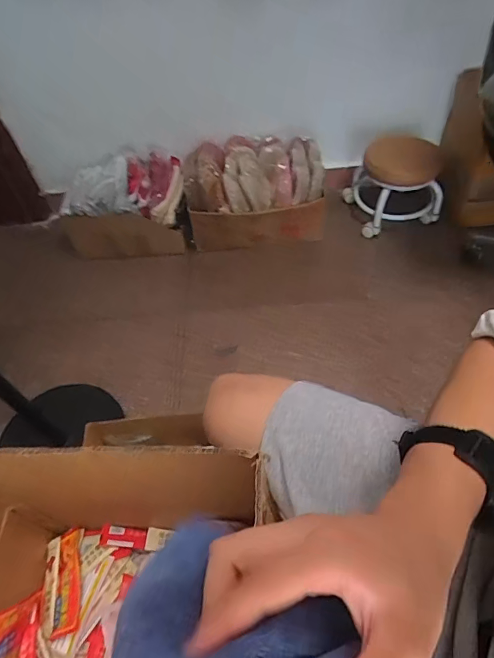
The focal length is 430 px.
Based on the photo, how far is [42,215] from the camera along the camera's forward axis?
182.3 cm

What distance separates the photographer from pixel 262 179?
1.559 meters

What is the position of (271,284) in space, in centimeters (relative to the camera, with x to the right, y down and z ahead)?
(10.2, -18.5, 175.2)

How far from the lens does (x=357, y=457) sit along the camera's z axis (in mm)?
448

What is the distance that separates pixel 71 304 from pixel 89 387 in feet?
1.180

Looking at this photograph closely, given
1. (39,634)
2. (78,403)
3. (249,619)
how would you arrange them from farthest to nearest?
(78,403)
(39,634)
(249,619)

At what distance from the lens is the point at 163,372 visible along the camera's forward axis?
1335mm

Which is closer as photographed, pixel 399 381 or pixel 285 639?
pixel 285 639

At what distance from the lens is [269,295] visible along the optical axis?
177.6cm

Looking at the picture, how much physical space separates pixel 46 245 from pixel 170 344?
0.864 m

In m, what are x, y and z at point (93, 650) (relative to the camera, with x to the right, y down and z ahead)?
(-0.227, 0.477, 0.631)

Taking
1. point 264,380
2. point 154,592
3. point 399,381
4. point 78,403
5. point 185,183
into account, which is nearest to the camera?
point 154,592

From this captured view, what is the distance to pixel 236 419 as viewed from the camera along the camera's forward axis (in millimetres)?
557

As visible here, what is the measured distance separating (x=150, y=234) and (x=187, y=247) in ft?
0.478

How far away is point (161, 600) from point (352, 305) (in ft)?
4.023

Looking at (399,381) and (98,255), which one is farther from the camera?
(98,255)

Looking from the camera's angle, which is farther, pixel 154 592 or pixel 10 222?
pixel 10 222

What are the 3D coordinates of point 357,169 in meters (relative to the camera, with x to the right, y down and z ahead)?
(0.446, -0.646, 1.728)

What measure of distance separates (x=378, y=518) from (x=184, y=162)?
5.104 feet

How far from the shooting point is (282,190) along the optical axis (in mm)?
1500

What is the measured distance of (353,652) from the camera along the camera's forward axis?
21.0 cm

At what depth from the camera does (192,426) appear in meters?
0.969

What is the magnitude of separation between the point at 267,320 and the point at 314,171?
59.5 cm
